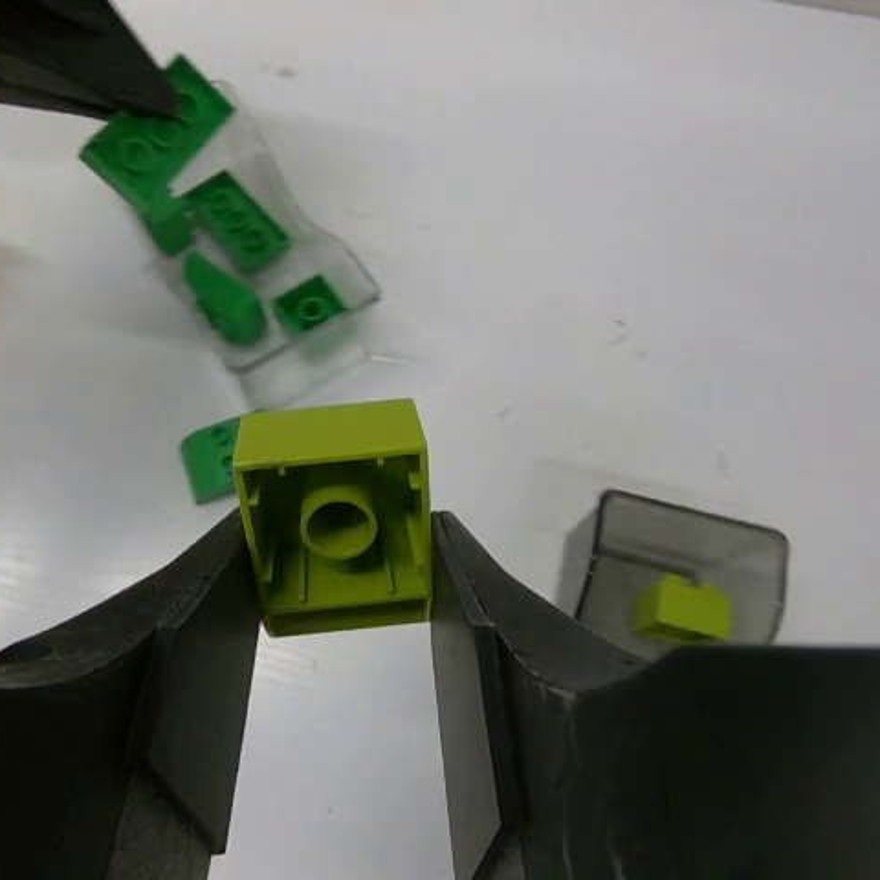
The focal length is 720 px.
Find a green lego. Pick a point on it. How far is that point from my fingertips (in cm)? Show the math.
Where the fingertips would meet: at (345, 527), depth: about 14.9 cm
Green lego: at (330, 477), depth: about 12.2 cm
Ahead = object depth - fingertip depth = 12.2 - 14.9 = -2.7 cm
Right of the fingertips: about -0.1 cm
Down from the fingertips: about -1.2 cm
Distance = sqrt(ahead^2 + right^2 + down^2) = sqrt((-2.7)^2 + (-0.1)^2 + (-1.2)^2) = 3.0 cm
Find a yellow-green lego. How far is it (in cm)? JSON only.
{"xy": [677, 609], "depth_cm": 31.5}
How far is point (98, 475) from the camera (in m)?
0.368
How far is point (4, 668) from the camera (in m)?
0.067
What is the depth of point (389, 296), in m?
0.409
